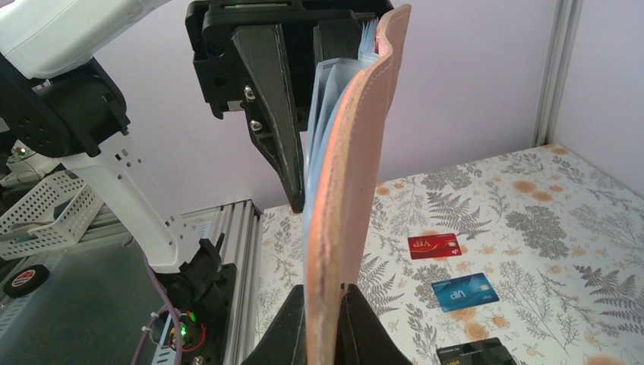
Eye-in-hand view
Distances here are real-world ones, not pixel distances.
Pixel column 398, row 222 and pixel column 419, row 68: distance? Best guess: 31.9 centimetres.
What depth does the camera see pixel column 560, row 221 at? That's 56.9 centimetres.
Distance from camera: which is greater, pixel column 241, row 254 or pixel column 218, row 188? I'd go with pixel column 218, row 188.
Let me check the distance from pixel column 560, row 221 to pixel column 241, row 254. Around 59.7 centimetres, point to point.
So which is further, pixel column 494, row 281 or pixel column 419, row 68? Pixel column 419, row 68 is further.
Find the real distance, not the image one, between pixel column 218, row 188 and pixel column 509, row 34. Somewhere around 71.7 centimetres.
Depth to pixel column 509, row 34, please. Pixel column 509, row 34 sits about 64.9 centimetres away.
